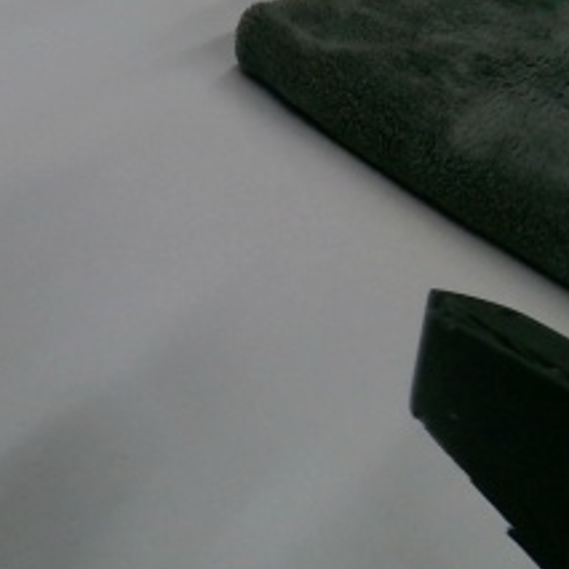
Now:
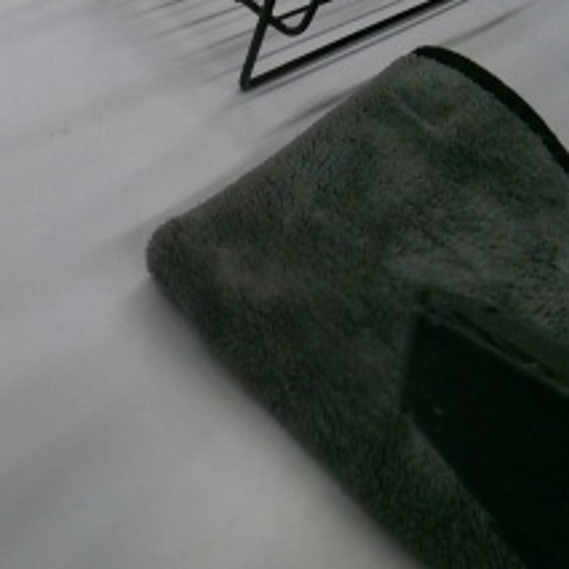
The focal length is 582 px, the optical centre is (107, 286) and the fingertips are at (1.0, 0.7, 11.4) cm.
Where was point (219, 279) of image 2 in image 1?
[296, 42]
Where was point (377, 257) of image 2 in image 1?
[414, 33]
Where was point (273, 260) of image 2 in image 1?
[333, 34]
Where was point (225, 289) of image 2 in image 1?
[302, 42]
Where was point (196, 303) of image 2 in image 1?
[283, 57]
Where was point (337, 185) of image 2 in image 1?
out of view
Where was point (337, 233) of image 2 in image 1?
[381, 20]
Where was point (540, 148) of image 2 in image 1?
out of view
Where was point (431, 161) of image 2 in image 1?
out of view
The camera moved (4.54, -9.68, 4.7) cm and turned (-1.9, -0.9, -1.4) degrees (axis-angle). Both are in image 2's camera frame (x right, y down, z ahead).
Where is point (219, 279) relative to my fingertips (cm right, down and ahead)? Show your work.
In image 1: (296, 42)
Lens distortion: small
Without the rotation = (296, 42) rotated by (1.9, 0.9, 1.4) degrees = (315, 23)
Disparity in y = 23 - 279 = -256 px
Pixels from centre = 23 - 286 = -263 px
Depth = (focal length * move down - pixels from centre * move ahead) / disparity = (582 * (-9.68) - (-263) * 4.7) / (-256) = (-5633.76 - (-1236.1)) / (-256) = -4397.66 / (-256) = 17.2 cm
Right of the camera = (x - centre x) * depth / focal length = (219 - 107) * 17.2 / 582 = 3.3 cm
Down from the camera = (y - centre y) * depth / focal length = (279 - 286) * 17.2 / 582 = -0.2 cm
From the fingertips = (right, down, depth) - fingertips = (3.3, -0.2, 17.2) - (1.0, 0.7, 11.4) = (2.3, -0.9, 5.8) cm
Between the fingers? no
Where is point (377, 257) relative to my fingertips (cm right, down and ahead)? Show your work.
In image 1: (414, 33)
Lens distortion: small
Without the rotation = (414, 33) rotated by (1.9, 0.9, 1.4) degrees = (437, 15)
Disparity in y = 15 - 257 = -242 px
Pixels from centre = 15 - 286 = -271 px
Depth = (focal length * move down - pixels from centre * move ahead) / disparity = (582 * (-9.68) - (-271) * 4.7) / (-242) = (-5633.76 - (-1273.7)) / (-242) = -4360.06 / (-242) = 18.0 cm
Right of the camera = (x - centre x) * depth / focal length = (377 - 107) * 18.0 / 582 = 8.4 cm
Down from the camera = (y - centre y) * depth / focal length = (257 - 286) * 18.0 / 582 = -0.9 cm
From the fingertips = (right, down, depth) - fingertips = (8.4, -0.9, 18.0) - (1.0, 0.7, 11.4) = (7.4, -1.6, 6.6) cm
Between the fingers? no
